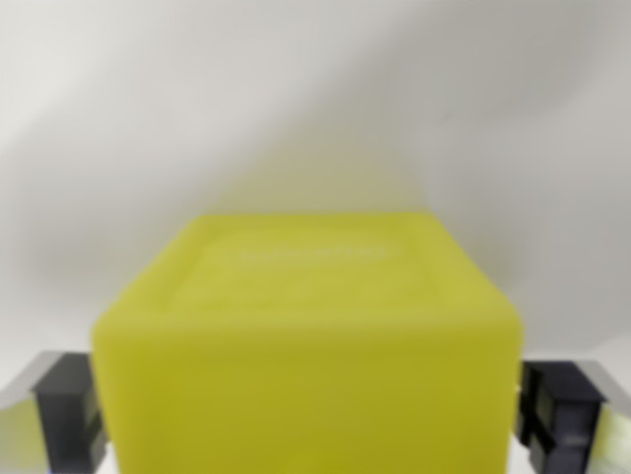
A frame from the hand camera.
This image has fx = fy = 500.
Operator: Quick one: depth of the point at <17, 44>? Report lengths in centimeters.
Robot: Approximately 10.2 cm
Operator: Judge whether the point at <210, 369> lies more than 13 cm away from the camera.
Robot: No
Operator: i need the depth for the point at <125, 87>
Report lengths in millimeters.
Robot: Approximately 104 mm
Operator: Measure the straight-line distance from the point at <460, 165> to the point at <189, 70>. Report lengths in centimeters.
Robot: Approximately 6.0 cm
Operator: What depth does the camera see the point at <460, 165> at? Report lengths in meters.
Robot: Approximately 0.108 m
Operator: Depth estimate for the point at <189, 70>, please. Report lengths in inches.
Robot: Approximately 4.1 in
